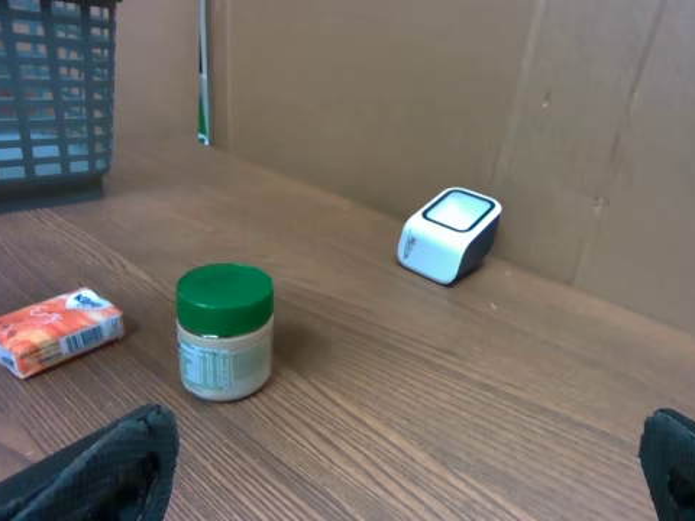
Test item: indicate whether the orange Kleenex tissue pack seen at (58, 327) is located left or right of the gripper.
Left.

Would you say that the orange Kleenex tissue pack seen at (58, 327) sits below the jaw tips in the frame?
No.

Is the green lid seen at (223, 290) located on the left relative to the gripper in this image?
Yes.

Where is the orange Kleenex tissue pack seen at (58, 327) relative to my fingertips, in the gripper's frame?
Left: 27.6 cm, then down: 12.3 cm, then forward: 22.6 cm.

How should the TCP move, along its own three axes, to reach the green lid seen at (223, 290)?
Left: 14.0 cm, then down: 8.6 cm, then forward: 21.8 cm.

